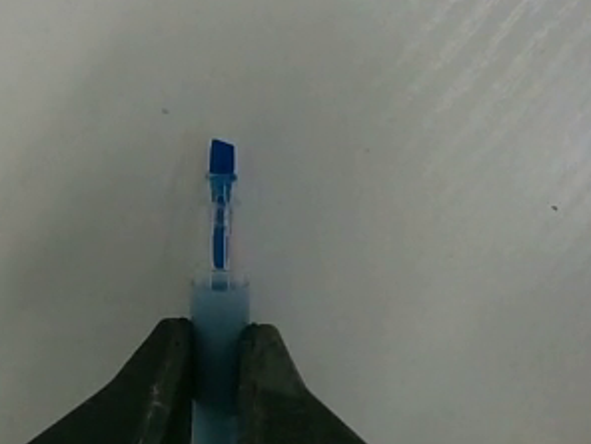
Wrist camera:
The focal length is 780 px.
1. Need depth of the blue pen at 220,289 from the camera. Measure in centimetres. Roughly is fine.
15
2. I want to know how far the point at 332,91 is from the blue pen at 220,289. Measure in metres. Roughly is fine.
0.04
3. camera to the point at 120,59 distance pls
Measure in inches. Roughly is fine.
6
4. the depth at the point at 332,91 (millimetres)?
143
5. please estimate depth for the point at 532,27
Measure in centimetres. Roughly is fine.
14
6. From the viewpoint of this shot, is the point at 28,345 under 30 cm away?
yes
